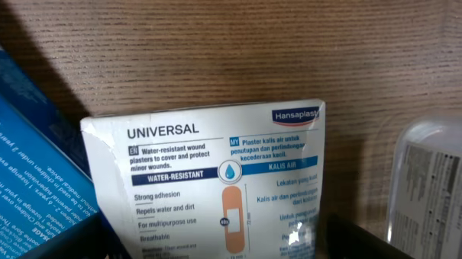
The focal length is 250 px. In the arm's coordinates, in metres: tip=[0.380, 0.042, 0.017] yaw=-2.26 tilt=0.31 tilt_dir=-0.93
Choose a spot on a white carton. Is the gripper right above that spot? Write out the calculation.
White carton: at (208, 172)
Going straight down, the gripper lands at: (216, 225)
Error right in the picture ≈ -0.003 m
Error up in the picture ≈ 0.024 m
Picture right, in the arm's axes = (cos(yaw), sin(yaw)) = (cos(-2.26), sin(-2.26)) = (-0.636, -0.772)
Picture up, in the arm's axes = (-sin(yaw), cos(yaw)) = (0.772, -0.636)
Move = error right * picture right + error up * picture up = -0.003 * (-0.636, -0.772) + 0.024 * (0.772, -0.636) = (0.020, -0.013) m
Target = tip + move = (0.380, 0.042) + (0.020, -0.013) = (0.400, 0.029) m
Distance to move = sqrt(0.020^2 + (-0.013)^2) = 0.024 m
Lined up (within 0.02 m)? 0.024 >= 0.02, so no
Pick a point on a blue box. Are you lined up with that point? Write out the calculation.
Blue box: at (35, 195)
Going straight down, the gripper lands at: (216, 225)
Error right in the picture ≈ -0.065 m
Error up in the picture ≈ 0.013 m
Picture right, in the arm's axes = (cos(yaw), sin(yaw)) = (cos(-2.26), sin(-2.26)) = (-0.636, -0.772)
Picture up, in the arm's axes = (-sin(yaw), cos(yaw)) = (0.772, -0.636)
Move = error right * picture right + error up * picture up = -0.065 * (-0.636, -0.772) + 0.013 * (0.772, -0.636) = (0.051, 0.042) m
Target = tip + move = (0.380, 0.042) + (0.051, 0.042) = (0.431, 0.084) m
Distance to move = sqrt(0.051^2 + 0.042^2) = 0.066 m
Lined up (within 0.02 m)? 0.066 >= 0.02, so no
